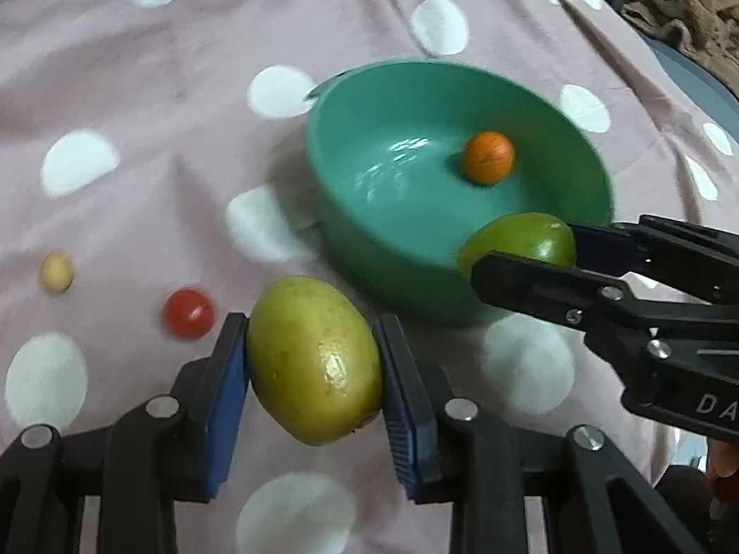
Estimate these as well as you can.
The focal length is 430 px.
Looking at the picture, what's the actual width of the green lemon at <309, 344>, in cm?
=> about 3 cm
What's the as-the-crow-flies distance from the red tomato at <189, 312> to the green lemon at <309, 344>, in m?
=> about 0.16 m
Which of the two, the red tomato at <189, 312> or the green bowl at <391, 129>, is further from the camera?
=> the green bowl
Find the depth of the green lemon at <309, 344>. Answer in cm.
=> about 10 cm
